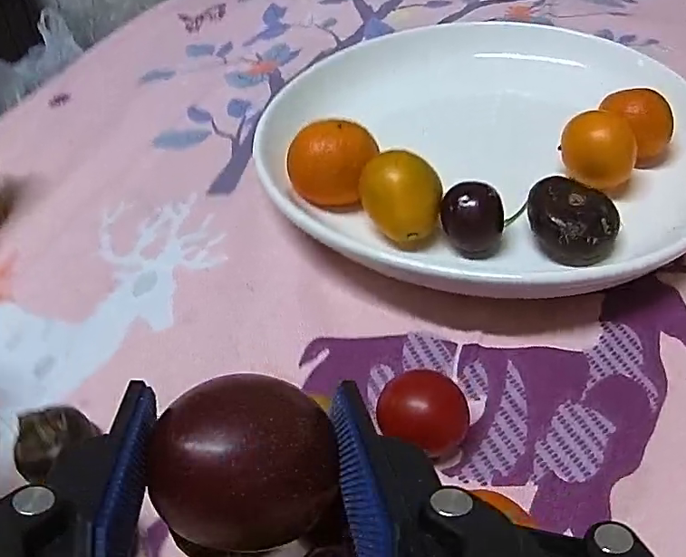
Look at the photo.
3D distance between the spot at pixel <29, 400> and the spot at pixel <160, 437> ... 0.158 m.
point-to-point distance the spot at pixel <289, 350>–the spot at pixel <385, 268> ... 0.051 m.
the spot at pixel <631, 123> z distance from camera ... 0.249 m.
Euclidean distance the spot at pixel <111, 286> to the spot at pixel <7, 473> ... 0.115 m.
